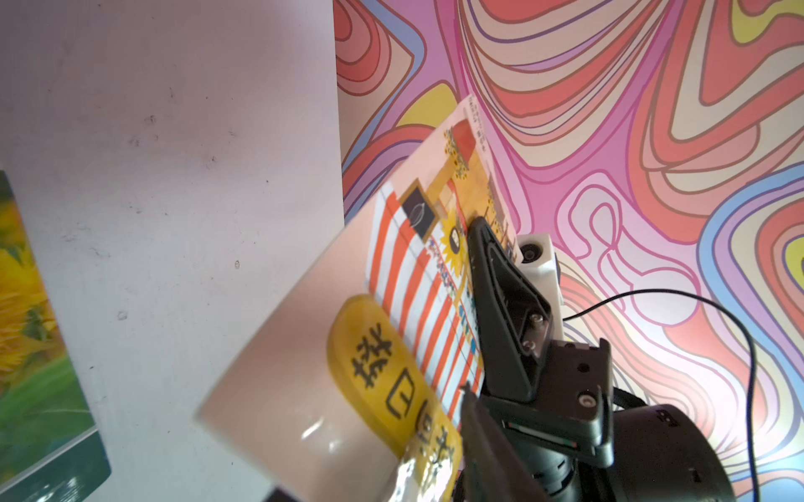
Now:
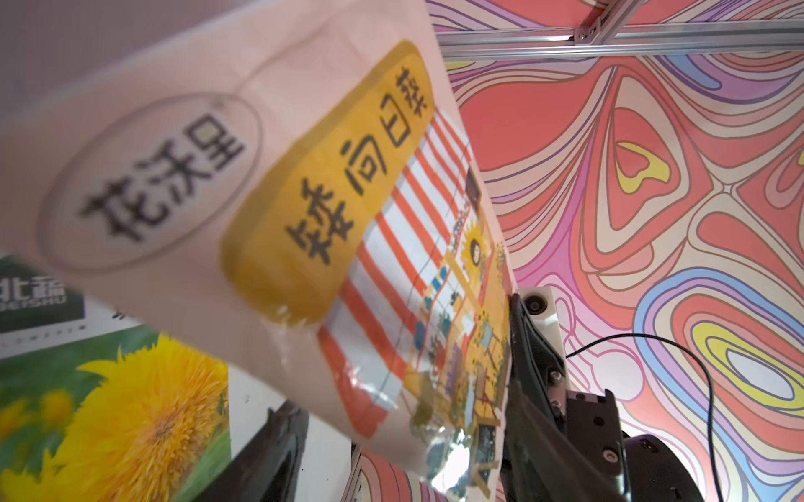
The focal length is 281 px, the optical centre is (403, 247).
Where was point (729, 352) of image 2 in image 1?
out of view
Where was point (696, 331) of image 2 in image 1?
[790, 250]
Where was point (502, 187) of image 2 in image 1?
[544, 46]
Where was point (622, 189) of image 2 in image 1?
[733, 37]
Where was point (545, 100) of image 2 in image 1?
out of view
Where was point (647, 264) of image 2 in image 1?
[743, 156]
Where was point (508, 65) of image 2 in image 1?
out of view
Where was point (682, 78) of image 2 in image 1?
out of view
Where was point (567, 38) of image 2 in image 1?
out of view
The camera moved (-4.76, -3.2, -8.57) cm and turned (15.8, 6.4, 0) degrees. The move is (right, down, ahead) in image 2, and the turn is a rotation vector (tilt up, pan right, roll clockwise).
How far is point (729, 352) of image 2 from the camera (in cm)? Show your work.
In image 1: out of view, so can't triangulate
Estimated depth ≈ 50.9 cm
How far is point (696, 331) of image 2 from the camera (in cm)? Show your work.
In image 1: (790, 250)
Lens distortion: small
With the camera's turn undone = (790, 250) rotated by (-15.8, -6.4, 0) degrees = (723, 324)
Parallax in x = 723 − 696 = 27 px
Pixels from centre = 723 − 403 = 320 px
Depth = (focal length × move right − pixels from centre × move ahead) / parallax = (281 × (-4.76) − 320 × (-8.57)) / 27 = (-1337.56 − (-2742.4)) / 27 = 1404.84 / 27 = 52.0 cm
